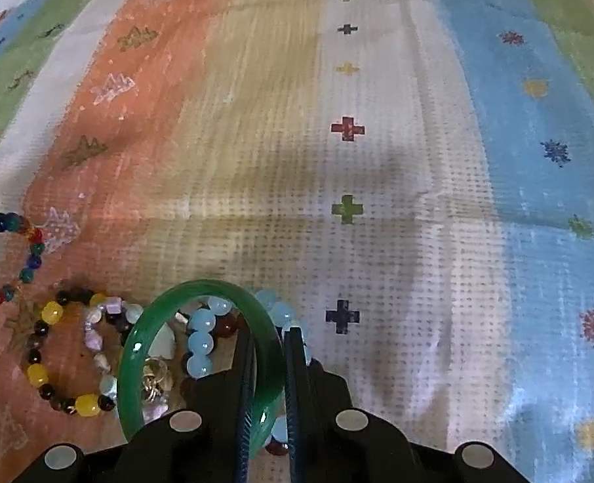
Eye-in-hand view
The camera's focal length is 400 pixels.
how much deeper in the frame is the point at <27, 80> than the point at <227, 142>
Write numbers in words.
Eight centimetres
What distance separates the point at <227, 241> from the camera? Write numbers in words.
Twenty-two centimetres
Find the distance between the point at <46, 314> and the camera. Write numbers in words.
Twenty-one centimetres
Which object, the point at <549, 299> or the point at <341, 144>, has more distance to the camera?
The point at <341, 144>
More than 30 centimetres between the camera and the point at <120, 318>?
No
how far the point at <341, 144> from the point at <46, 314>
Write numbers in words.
Twenty-one centimetres
